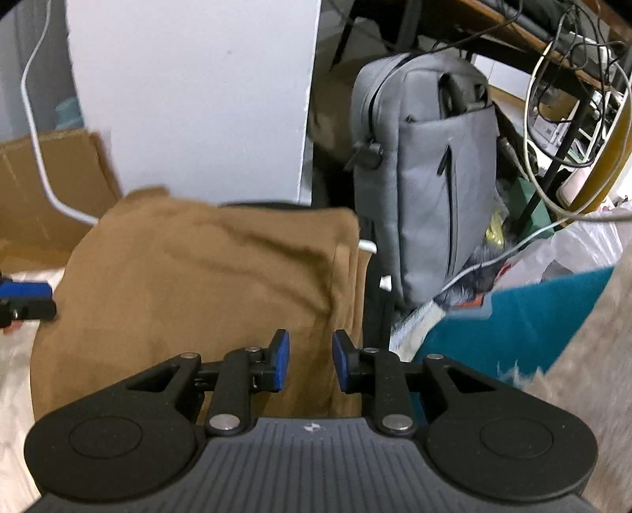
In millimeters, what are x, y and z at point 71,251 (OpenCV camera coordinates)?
(-392, -27, 355)

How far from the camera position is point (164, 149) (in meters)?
0.234

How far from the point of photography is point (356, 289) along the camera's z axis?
19.9cm

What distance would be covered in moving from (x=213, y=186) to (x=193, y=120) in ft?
0.236

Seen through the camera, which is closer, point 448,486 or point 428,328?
point 448,486

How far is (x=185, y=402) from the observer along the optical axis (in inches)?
2.72

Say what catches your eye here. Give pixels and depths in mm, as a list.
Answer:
- grey backpack (427, 170): 258 mm

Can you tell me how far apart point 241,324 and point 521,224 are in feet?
1.862

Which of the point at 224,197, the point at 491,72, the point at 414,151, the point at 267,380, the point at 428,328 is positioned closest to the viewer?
the point at 267,380

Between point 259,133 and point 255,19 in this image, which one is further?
point 259,133

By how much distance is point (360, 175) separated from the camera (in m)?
0.273

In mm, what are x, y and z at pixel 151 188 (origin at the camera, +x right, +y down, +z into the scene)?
(-161, -79, 251)

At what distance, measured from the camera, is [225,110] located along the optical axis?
21.0 cm

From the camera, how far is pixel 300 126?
0.738ft

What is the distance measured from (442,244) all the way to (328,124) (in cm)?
30.7

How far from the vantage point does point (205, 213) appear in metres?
0.237

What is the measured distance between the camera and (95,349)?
16.3 cm

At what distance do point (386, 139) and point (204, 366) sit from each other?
8.79 inches
